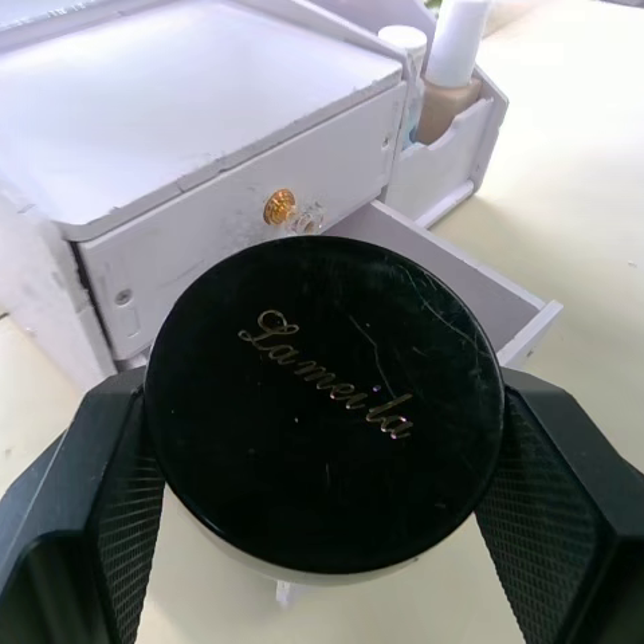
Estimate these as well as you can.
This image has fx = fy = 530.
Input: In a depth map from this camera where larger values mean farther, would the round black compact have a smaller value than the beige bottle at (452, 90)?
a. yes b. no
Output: a. yes
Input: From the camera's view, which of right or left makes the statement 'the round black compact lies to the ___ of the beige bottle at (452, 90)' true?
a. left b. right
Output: a. left
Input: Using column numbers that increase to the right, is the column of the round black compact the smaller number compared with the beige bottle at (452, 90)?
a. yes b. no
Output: a. yes
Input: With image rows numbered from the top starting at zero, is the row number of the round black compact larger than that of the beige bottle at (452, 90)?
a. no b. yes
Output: b. yes
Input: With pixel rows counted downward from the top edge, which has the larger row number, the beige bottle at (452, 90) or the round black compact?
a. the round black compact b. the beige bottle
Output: a. the round black compact
